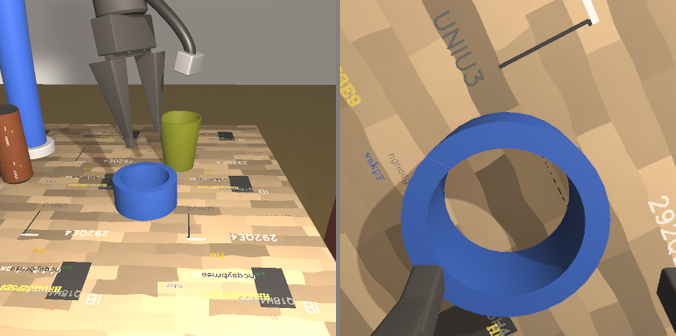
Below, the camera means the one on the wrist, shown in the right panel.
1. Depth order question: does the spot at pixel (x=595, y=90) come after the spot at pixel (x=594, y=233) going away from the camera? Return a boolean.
True
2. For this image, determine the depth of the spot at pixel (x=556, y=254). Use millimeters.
That's 199 millimetres.
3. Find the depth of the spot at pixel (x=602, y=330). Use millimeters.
I'd estimate 242 millimetres.
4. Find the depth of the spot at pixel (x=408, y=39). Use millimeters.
198 millimetres or so.
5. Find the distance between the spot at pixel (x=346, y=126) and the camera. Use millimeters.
210 millimetres or so.
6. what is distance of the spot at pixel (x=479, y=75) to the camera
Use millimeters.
Approximately 202 millimetres.
